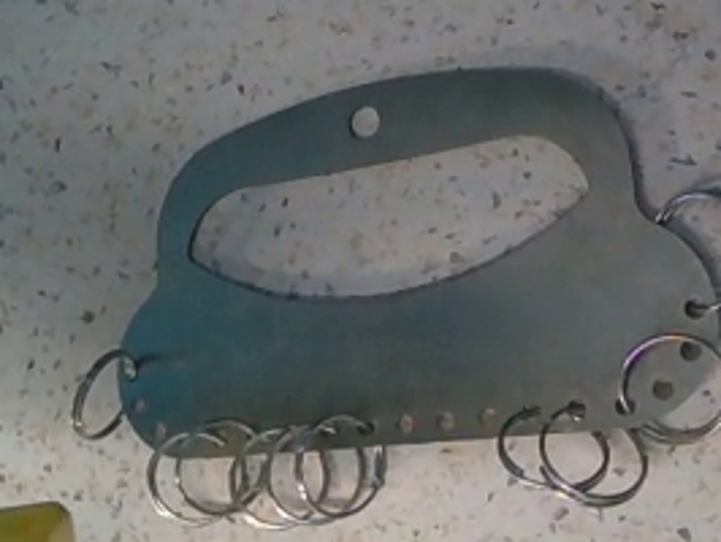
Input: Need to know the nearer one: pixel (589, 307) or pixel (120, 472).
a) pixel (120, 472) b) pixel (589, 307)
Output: b) pixel (589, 307)
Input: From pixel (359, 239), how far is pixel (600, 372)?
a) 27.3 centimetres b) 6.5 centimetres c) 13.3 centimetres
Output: b) 6.5 centimetres
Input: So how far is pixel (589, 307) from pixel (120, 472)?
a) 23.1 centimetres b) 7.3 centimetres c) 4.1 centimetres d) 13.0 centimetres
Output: d) 13.0 centimetres
